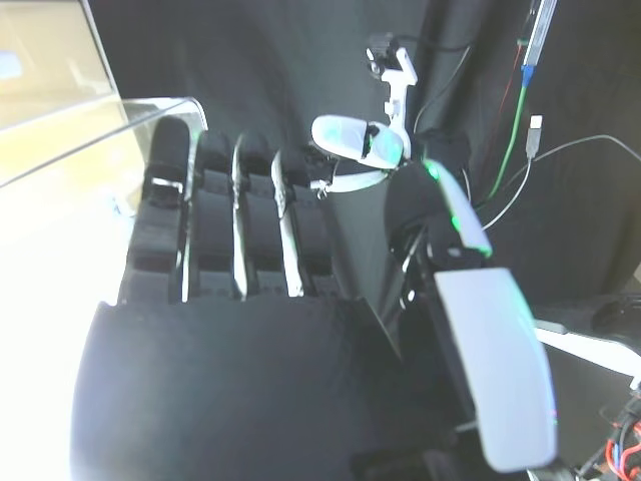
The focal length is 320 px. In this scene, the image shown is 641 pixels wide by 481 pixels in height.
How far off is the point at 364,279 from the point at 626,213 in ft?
2.708

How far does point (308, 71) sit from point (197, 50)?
0.282m

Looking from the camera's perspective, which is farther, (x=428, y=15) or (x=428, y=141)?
(x=428, y=15)

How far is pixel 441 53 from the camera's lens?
714 millimetres

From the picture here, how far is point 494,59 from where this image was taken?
709 mm

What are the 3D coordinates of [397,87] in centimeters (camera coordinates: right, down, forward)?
(8.8, -20.2, 37.2)

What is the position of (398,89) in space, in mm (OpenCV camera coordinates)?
(90, -200, 373)

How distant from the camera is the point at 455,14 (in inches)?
26.27

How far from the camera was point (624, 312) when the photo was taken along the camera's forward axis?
15.80 inches

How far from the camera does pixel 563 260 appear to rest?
1030mm

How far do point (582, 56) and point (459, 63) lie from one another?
29.4cm

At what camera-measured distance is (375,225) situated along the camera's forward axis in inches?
37.56

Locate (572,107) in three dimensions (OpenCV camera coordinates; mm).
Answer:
(633, -381, 765)

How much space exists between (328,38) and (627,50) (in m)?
0.702

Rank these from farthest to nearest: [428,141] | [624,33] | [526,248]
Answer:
[526,248] > [624,33] > [428,141]

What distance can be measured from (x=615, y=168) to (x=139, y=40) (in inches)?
51.47

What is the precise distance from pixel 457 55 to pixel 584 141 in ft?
1.416

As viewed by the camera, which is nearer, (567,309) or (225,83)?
(567,309)

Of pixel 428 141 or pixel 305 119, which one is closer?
pixel 428 141

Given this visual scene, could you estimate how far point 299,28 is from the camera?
722mm

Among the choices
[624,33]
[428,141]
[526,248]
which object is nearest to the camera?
[428,141]

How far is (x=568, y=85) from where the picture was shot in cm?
73.6

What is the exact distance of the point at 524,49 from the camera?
395mm
